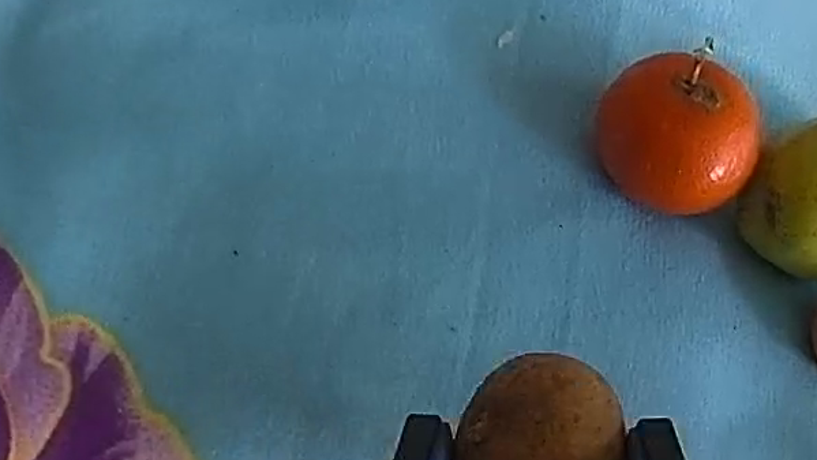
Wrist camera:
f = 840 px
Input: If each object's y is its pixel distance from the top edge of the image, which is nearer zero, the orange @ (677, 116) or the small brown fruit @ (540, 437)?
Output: the orange
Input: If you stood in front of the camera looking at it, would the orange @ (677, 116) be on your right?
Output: no
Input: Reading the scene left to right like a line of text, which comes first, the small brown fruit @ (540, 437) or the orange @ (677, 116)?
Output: the small brown fruit
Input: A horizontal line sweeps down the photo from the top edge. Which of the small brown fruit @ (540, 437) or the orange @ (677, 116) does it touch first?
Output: the orange
